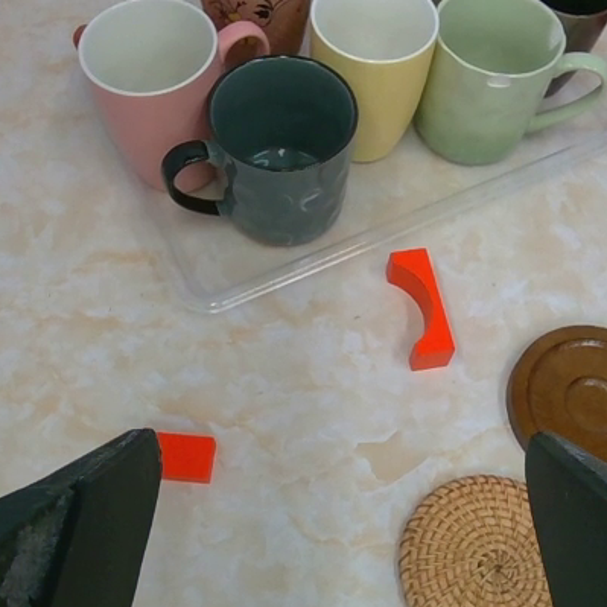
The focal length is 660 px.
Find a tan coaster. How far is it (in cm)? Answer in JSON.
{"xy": [476, 594], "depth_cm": 36.3}
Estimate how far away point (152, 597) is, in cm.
35.9
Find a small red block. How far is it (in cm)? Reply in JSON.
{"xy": [186, 448], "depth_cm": 38.1}
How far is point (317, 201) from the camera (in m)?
0.413
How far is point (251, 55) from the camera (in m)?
0.427
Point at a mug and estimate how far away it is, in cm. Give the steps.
Location: (285, 110)
Edge pixels: (234, 224), (308, 57)
Size in pixels = √((308 − 234)² + (224 − 57)²) = 183 px
Actual size ≈ 11.3 cm
Depth = focal length × actual size / size in pixels = 660 × 11.3 / 183 = 40.8 cm
